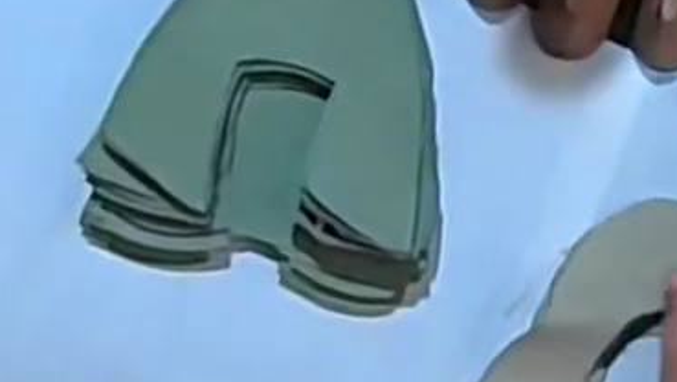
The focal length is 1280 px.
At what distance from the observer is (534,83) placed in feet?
2.26

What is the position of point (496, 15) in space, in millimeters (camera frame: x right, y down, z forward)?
(86, -96, 695)

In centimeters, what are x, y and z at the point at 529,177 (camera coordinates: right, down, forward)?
(10.1, -0.7, 67.3)

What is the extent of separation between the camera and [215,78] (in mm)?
657

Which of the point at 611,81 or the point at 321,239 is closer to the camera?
the point at 321,239

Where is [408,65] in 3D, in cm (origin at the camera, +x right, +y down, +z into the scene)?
(3.5, -6.4, 64.9)

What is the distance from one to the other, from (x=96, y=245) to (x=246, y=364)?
0.10m

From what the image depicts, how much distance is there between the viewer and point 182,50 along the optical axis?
659mm

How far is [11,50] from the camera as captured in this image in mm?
701

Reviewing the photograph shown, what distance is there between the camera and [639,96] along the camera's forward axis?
68.3 centimetres

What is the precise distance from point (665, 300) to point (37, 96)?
341 mm

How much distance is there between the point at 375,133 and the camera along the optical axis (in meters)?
0.64

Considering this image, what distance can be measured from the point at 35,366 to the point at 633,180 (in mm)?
317

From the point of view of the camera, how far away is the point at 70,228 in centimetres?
67.1

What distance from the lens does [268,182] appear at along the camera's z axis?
2.115 ft

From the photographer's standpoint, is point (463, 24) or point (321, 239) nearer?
point (321, 239)

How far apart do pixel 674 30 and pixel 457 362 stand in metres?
0.20

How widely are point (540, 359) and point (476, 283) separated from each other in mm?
50

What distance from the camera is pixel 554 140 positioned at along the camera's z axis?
2.232 feet

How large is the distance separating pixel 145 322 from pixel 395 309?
0.12m
